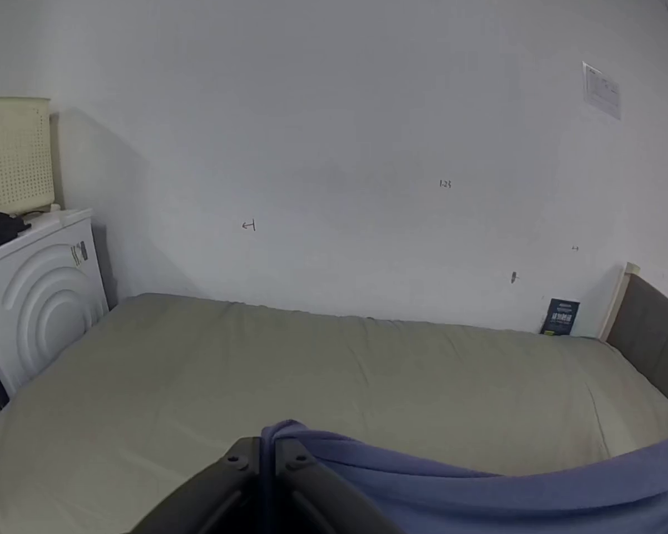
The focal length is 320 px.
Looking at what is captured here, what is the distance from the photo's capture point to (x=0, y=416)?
382 millimetres

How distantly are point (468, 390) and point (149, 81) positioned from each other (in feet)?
4.646

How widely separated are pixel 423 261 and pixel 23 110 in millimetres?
1579

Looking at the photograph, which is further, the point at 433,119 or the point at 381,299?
the point at 381,299

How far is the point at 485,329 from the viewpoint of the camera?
108.6 centimetres

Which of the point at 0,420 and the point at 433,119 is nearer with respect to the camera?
the point at 0,420

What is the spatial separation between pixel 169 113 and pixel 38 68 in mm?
802

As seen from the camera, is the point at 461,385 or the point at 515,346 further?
the point at 515,346

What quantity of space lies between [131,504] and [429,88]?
1295 mm

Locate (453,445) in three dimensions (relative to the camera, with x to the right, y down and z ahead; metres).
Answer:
(0.272, 0.365, 0.580)

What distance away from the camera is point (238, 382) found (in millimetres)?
692

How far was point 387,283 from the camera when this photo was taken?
1.129 meters

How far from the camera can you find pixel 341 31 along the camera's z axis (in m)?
0.849

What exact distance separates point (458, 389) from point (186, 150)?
1.130 meters

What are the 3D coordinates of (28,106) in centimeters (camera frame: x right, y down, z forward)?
(-107.2, -66.4, 69.5)

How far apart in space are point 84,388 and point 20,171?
0.872 m

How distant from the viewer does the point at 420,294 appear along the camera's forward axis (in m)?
1.138

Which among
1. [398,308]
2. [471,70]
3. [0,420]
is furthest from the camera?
[398,308]

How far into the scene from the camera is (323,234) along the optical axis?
3.541 ft

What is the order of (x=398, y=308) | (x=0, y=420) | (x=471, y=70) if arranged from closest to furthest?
1. (x=0, y=420)
2. (x=471, y=70)
3. (x=398, y=308)

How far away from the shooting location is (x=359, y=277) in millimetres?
1123

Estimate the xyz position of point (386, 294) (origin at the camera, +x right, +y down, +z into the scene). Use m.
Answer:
(0.193, 0.095, 1.141)

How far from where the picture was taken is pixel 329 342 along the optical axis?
90.9 cm
